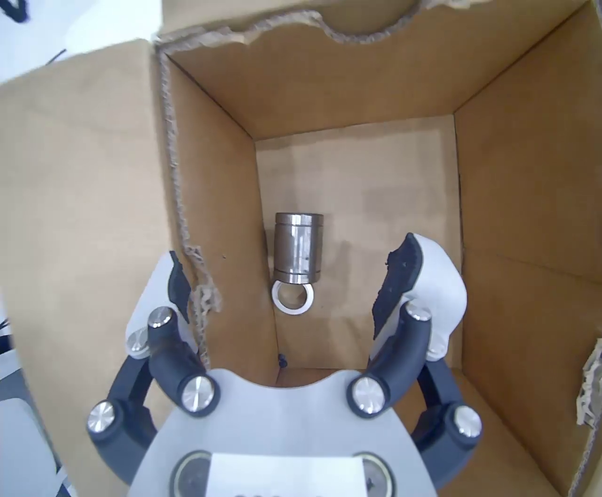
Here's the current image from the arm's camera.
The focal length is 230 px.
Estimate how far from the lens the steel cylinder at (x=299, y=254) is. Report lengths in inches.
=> 8.4
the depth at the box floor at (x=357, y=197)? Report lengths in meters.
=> 0.249
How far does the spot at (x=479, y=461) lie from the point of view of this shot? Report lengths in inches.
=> 5.8
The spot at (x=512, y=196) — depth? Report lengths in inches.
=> 6.3
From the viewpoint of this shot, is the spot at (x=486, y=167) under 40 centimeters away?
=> yes
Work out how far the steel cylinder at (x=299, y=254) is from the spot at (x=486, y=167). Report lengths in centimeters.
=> 18.3
